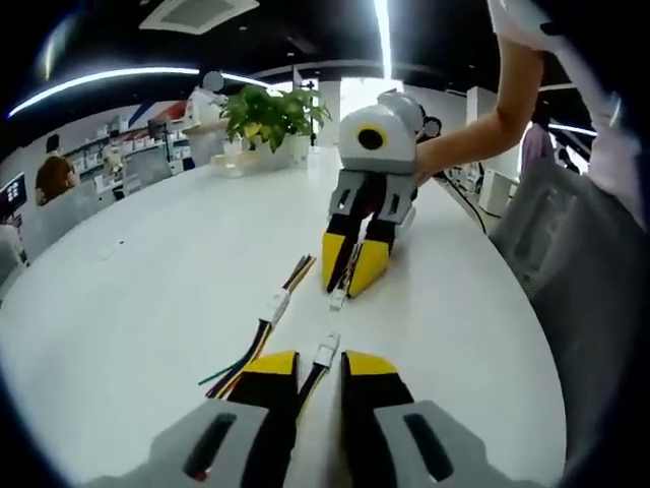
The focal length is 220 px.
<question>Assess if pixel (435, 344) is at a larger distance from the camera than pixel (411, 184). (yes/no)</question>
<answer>No</answer>
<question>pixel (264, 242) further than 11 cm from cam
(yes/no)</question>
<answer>Yes</answer>
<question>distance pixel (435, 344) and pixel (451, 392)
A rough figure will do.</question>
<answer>Somewhere around 4 cm.</answer>
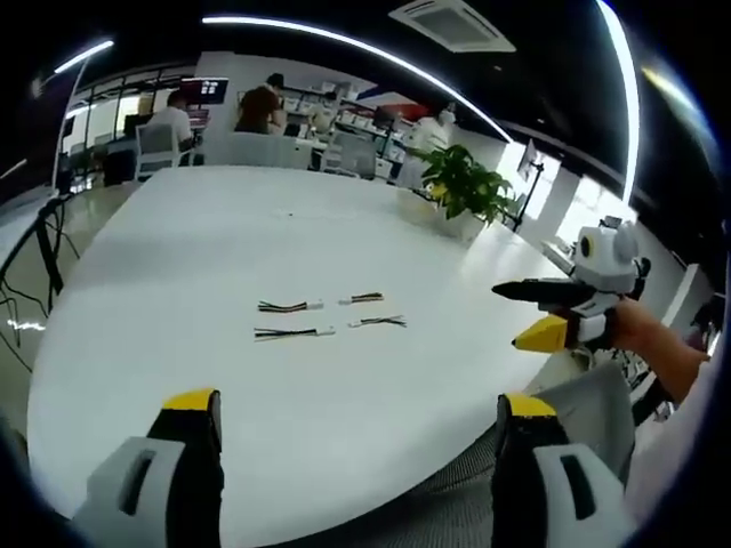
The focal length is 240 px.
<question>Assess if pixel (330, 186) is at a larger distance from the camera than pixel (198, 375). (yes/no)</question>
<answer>Yes</answer>
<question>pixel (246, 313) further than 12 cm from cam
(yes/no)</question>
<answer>Yes</answer>
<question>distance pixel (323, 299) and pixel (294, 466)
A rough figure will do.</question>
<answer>Somewhere around 24 cm.</answer>
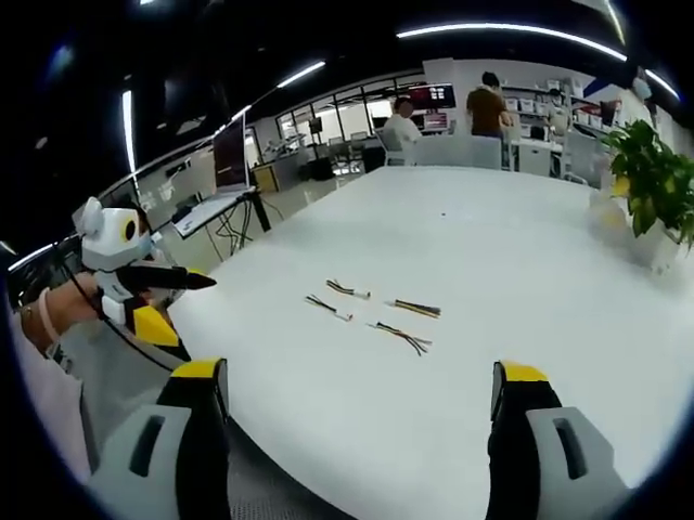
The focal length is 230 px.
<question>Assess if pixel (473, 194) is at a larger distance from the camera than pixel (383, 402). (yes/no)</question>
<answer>Yes</answer>
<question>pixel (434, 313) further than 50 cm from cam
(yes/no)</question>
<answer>No</answer>
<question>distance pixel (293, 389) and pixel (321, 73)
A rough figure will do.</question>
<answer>Somewhere around 620 cm.</answer>
